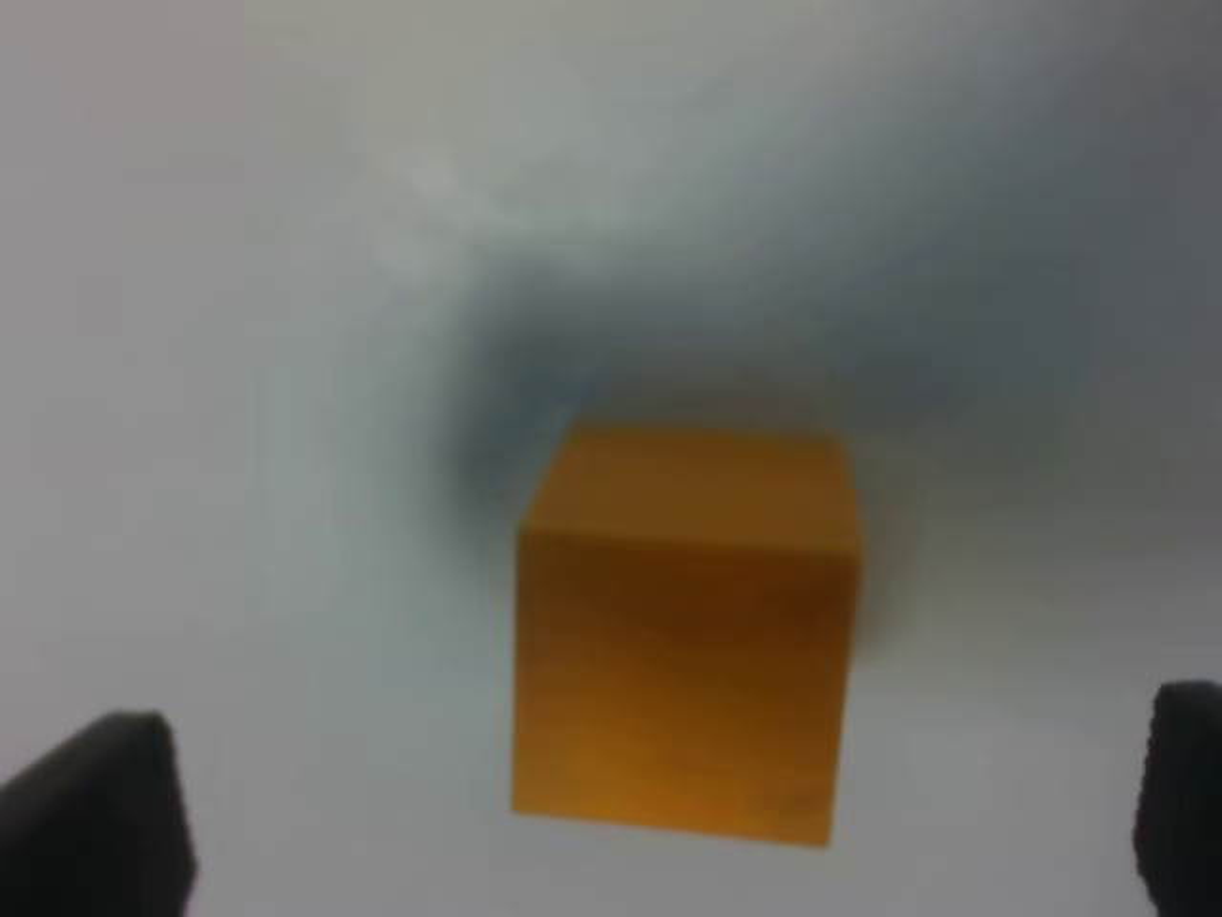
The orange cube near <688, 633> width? Roughly 0.040 metres
